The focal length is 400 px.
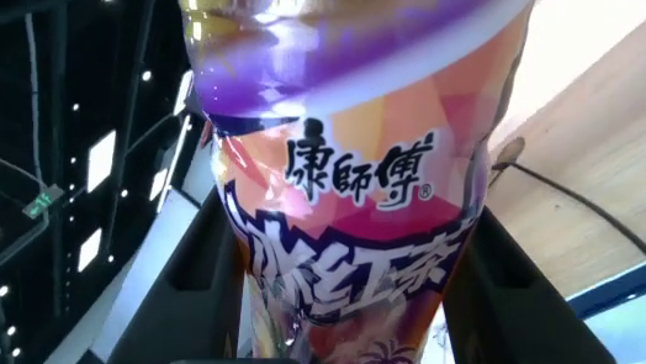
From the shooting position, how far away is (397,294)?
0.284ft

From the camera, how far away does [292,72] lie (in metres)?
0.060

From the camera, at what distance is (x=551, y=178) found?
421mm

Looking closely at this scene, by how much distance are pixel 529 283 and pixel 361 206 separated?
0.041m

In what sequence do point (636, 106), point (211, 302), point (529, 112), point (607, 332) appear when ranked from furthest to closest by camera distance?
point (529, 112) > point (636, 106) > point (607, 332) > point (211, 302)

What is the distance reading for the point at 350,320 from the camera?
0.089 m

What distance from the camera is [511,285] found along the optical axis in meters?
0.088

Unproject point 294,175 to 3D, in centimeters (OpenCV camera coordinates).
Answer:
(-0.5, -0.1, 7.0)

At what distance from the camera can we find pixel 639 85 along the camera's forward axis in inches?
15.05

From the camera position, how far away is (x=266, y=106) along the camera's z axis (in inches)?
2.52

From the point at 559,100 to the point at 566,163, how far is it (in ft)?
0.375

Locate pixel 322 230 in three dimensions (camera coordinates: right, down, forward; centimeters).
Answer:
(0.0, 0.9, 7.5)

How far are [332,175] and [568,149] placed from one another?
1.413ft

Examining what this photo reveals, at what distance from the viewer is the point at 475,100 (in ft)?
0.217

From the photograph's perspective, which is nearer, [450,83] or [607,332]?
[450,83]

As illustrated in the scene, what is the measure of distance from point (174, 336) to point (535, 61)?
1.694ft

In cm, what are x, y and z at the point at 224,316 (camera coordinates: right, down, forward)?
(-2.0, 2.7, 8.0)

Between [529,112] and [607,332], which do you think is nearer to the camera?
[607,332]

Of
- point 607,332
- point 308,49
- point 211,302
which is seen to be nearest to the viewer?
point 308,49

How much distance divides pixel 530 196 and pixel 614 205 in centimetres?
10.4

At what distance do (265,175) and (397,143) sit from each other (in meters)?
0.023

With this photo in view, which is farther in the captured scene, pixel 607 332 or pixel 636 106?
pixel 636 106

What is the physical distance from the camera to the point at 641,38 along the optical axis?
1.360 ft
